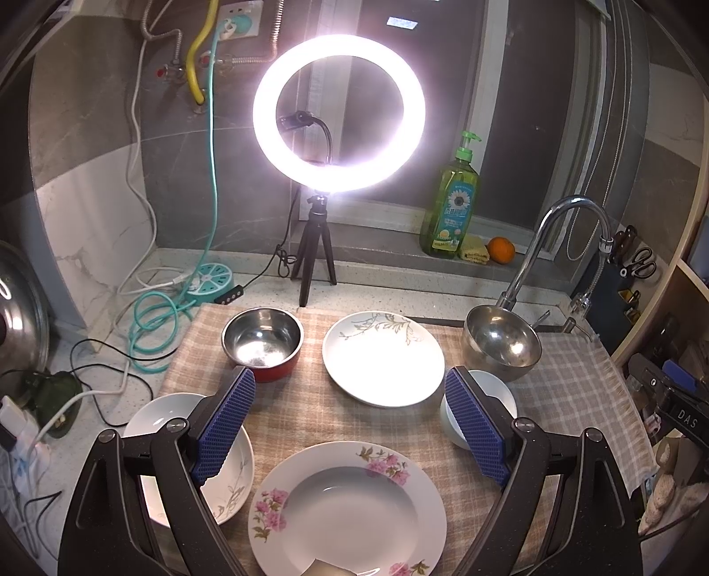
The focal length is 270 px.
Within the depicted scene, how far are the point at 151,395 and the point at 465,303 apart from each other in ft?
2.21

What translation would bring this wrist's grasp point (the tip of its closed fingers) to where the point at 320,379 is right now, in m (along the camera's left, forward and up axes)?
(0.042, 0.240, -0.086)

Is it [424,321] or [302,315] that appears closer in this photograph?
[302,315]

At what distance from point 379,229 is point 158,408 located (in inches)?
23.58

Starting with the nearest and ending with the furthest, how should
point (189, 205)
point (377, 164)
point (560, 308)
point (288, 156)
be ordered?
1. point (288, 156)
2. point (377, 164)
3. point (189, 205)
4. point (560, 308)

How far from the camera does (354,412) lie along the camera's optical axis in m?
0.34

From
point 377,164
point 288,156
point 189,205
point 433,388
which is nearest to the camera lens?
point 433,388

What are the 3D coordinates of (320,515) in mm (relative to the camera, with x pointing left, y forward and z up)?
(32, 222, -239)

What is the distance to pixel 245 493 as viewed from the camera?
21.6 cm

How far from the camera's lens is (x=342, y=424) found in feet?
1.05

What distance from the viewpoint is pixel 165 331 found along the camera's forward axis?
1.402 feet

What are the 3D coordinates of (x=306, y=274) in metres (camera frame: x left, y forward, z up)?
(0.081, 0.511, 0.037)

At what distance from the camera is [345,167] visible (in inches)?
16.06

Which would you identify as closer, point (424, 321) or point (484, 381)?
point (484, 381)

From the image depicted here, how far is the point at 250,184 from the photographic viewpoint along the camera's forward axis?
0.49 m

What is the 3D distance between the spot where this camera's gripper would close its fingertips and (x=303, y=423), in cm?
22.8

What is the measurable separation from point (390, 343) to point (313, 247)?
0.22 m

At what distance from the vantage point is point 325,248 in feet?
1.75

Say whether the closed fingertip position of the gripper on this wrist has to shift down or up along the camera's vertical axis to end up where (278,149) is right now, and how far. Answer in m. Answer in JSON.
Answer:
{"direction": "up", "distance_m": 0.255}

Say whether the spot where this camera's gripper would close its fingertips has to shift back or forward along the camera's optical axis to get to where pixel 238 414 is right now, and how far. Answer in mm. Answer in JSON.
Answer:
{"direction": "back", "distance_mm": 35}

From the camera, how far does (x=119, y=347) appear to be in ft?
1.22

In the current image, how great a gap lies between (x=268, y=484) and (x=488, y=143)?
79.3cm

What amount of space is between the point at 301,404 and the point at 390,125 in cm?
58.6

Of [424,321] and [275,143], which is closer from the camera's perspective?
[275,143]

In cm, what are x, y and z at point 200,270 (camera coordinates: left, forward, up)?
(33.3, 54.2, 5.3)

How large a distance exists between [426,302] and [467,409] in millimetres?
527

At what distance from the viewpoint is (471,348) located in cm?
37.0
